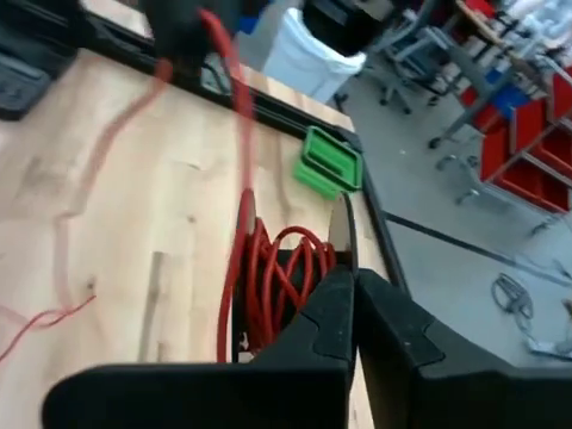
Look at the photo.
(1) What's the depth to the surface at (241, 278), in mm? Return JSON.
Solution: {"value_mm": 117}
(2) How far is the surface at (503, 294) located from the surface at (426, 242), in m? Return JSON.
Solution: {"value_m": 0.677}
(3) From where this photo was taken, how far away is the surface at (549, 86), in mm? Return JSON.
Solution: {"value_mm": 2585}
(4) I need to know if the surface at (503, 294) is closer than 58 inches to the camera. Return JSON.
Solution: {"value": false}
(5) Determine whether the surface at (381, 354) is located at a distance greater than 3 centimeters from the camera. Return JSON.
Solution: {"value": true}
